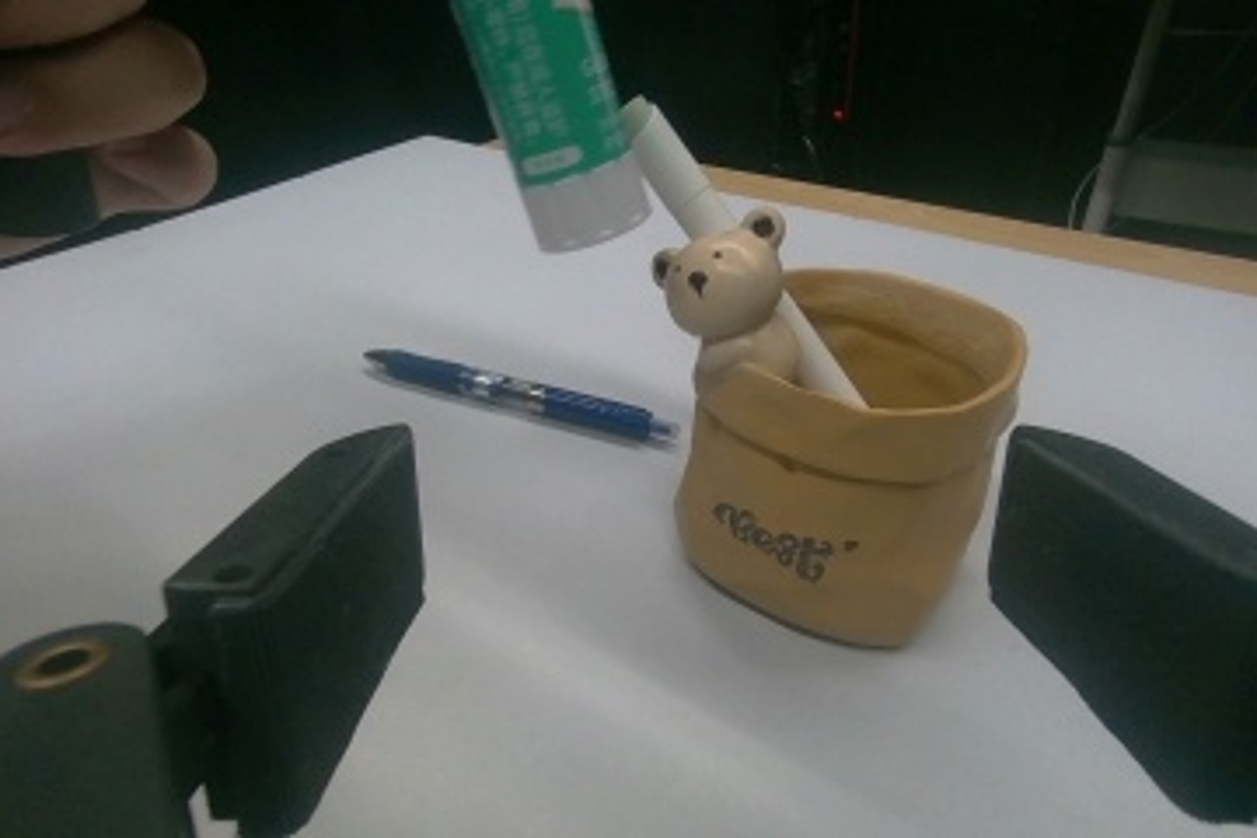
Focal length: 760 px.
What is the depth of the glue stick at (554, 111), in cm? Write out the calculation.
True size ~ 2.4 cm
Opposite edges: (497, 132), (612, 91)
Size in pixels = sqrt((612 - 497)**2 + (132 - 91)**2) = 122 px
Depth = focal length * true size / size in pixels = 760 * 2.4 / 122 = 15.0 cm
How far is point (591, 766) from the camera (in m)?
0.18
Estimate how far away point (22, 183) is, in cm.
16.5
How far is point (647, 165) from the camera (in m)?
0.19
